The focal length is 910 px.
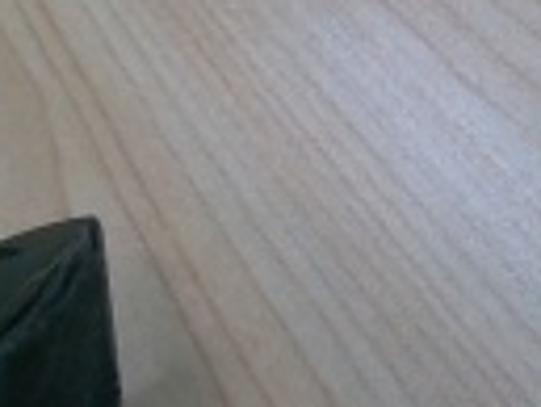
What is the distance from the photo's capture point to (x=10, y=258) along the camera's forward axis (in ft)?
0.260

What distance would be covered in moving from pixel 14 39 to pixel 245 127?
36mm

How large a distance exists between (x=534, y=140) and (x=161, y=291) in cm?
5.1

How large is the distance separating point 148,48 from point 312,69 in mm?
23

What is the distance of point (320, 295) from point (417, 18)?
1.70 inches

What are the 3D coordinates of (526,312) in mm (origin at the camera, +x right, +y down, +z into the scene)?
(30, 13, 105)

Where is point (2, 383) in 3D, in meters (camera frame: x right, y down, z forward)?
(-0.018, 0.012, 0.066)

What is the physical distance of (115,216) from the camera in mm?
117

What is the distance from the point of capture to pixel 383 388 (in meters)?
0.103

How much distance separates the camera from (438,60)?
12.2 centimetres

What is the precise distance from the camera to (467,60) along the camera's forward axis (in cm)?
12.2

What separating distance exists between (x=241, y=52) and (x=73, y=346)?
0.058m

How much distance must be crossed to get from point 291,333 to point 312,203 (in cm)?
1.7

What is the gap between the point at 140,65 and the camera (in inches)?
5.02

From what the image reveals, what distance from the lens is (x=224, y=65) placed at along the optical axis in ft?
0.413

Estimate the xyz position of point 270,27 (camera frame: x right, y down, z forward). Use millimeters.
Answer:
(0, -24, 128)

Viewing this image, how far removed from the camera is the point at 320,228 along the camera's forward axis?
11.3 cm

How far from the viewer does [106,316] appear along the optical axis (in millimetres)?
89
